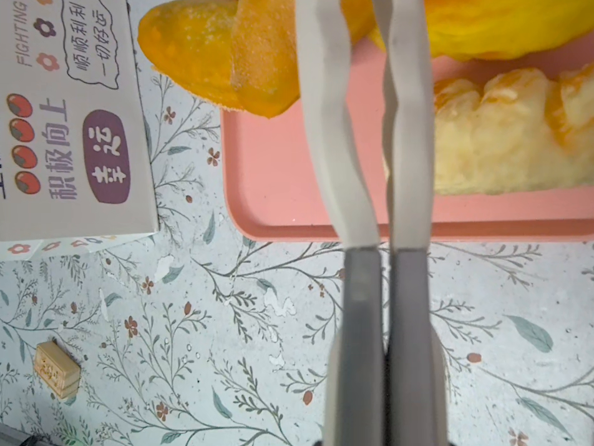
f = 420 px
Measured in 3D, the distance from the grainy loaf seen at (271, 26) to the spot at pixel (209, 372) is 10in.
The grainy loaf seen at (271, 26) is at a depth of 8in.
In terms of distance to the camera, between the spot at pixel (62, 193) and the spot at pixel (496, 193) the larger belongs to the spot at pixel (62, 193).
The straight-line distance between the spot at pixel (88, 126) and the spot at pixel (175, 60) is 5in.
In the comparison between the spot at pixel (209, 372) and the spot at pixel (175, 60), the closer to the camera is the spot at pixel (175, 60).
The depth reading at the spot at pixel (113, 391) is 18in.
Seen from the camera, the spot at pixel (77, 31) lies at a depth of 15in.
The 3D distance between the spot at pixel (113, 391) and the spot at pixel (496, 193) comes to 16in.
